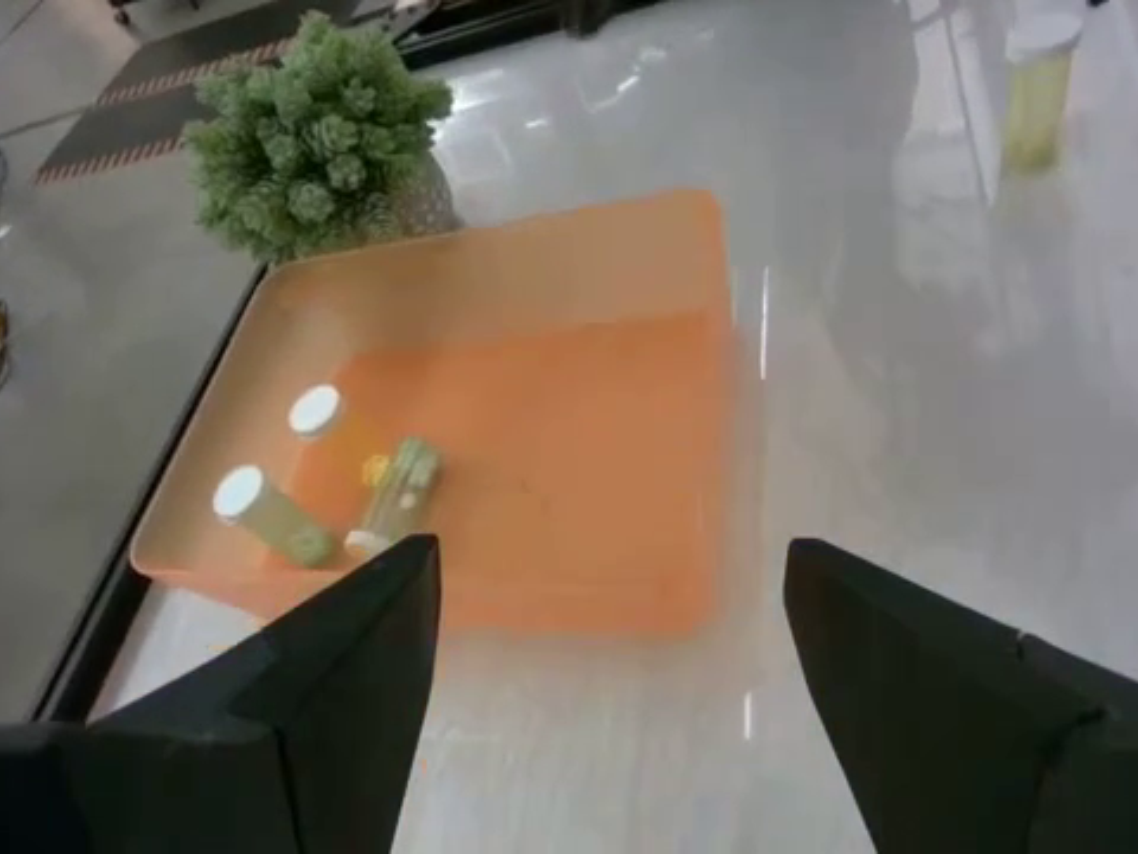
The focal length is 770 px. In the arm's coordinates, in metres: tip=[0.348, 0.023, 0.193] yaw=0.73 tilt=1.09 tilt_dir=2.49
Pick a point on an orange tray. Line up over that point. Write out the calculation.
Orange tray: at (565, 451)
Spot straight below the gripper: (775, 852)
Gap right in the picture ~ -0.064 m
Gap up in the picture ~ 0.173 m
Picture right, in the arm's axes = (cos(yaw), sin(yaw)) = (cos(0.73), sin(0.73)) = (0.745, 0.667)
Picture up, in the arm's axes = (-sin(yaw), cos(yaw)) = (-0.667, 0.745)
Move = gap right * picture right + gap up * picture up = -0.064 * (0.745, 0.667) + 0.173 * (-0.667, 0.745) = (-0.163, 0.086) m
New position = tip + move = (0.348, 0.023) + (-0.163, 0.086) = (0.185, 0.109) m
Distance to move = sqrt((-0.163)**2 + 0.086**2) = 0.184 m
Lined up already (within 0.02 m)? 0.184 >= 0.02, so no
